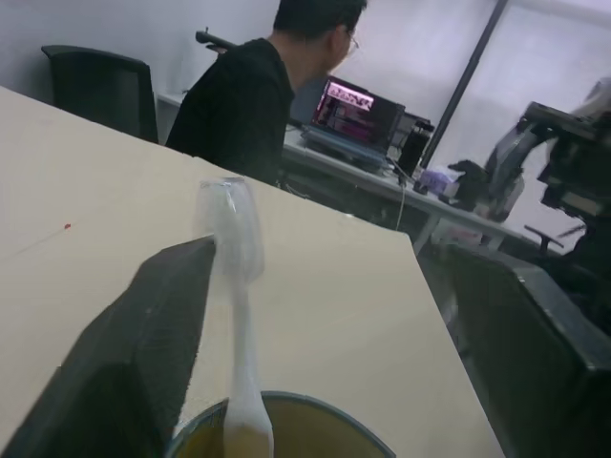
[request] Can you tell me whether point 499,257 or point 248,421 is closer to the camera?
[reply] point 499,257
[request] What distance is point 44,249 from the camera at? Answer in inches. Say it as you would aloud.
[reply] twelve inches
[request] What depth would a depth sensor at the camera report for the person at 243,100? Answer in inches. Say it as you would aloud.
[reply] thirty-two inches
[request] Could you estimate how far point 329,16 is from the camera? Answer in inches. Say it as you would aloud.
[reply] thirty-three inches
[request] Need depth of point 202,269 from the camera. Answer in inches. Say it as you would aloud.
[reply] four inches
